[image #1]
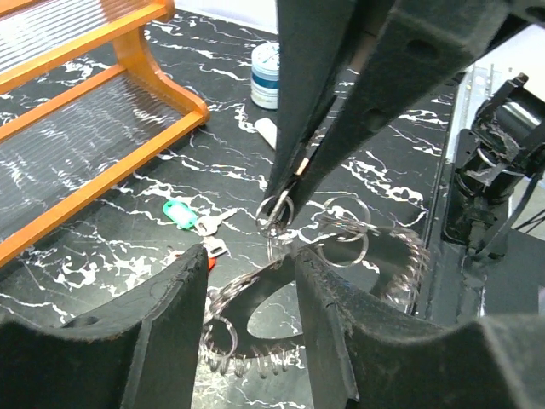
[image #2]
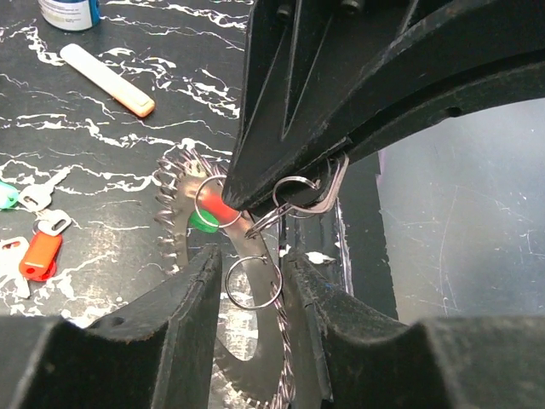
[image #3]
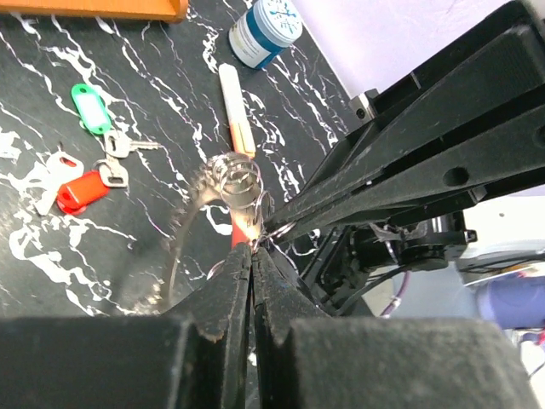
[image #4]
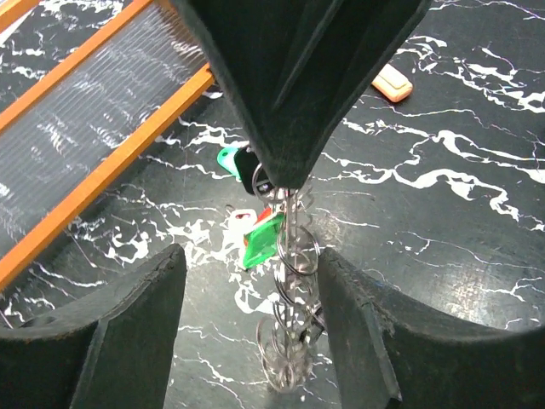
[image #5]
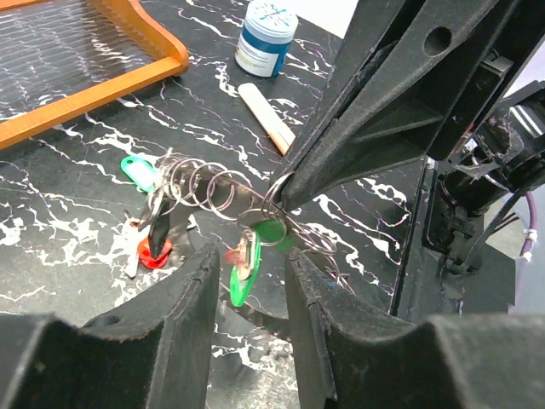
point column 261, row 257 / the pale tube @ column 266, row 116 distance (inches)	6.9
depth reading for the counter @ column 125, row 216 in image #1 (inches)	16.7
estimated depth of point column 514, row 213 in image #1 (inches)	16.8
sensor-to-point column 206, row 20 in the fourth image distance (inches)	3.5
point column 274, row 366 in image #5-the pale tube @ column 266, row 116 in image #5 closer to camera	point column 274, row 366 in image #5
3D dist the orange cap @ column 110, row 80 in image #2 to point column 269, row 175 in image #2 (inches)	13.3
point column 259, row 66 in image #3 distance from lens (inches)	18.9
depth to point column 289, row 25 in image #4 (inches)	4.0
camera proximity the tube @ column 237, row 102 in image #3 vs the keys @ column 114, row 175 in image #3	keys
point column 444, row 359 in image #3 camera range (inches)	1.3
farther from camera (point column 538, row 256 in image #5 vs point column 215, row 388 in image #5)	point column 538, row 256 in image #5
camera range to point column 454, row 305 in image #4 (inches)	10.5
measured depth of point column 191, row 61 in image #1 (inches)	24.0
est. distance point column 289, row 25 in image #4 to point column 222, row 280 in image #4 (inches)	9.2
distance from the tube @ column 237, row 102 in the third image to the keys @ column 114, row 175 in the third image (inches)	6.9
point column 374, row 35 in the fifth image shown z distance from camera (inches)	5.4
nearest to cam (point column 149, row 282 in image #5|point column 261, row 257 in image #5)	point column 149, row 282 in image #5
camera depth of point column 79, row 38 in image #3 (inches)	12.9
